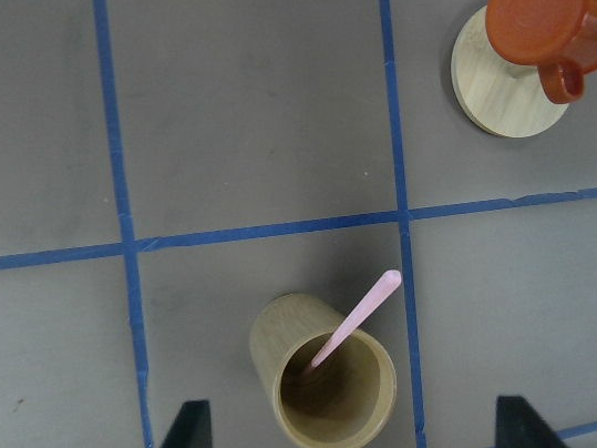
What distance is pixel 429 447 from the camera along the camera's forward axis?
0.48 metres

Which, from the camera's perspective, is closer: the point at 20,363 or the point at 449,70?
the point at 20,363

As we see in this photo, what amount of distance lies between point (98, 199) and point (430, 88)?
303mm

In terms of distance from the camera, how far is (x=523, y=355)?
0.49 m

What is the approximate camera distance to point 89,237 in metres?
0.41

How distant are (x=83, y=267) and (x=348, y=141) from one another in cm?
24.3

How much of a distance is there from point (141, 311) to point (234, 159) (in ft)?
0.48

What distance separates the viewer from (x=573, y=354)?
1.660 ft

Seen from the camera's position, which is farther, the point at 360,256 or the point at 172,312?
the point at 360,256

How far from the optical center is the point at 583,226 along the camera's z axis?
501 mm

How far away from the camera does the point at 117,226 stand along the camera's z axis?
1.369 ft

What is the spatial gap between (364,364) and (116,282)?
0.682 feet

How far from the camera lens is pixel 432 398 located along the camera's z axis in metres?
0.48

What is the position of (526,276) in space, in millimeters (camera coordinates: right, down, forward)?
(222, 51, 492)

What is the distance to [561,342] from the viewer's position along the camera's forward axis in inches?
19.77

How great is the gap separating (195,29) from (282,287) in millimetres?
227

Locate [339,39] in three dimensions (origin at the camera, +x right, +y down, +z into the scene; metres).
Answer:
(0.036, -0.161, 0.446)

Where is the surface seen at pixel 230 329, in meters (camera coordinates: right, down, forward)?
(-0.057, 0.090, 0.438)

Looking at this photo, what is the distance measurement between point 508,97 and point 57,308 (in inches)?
16.98

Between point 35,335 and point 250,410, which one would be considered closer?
point 35,335

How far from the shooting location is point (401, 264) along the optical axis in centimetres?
46.6
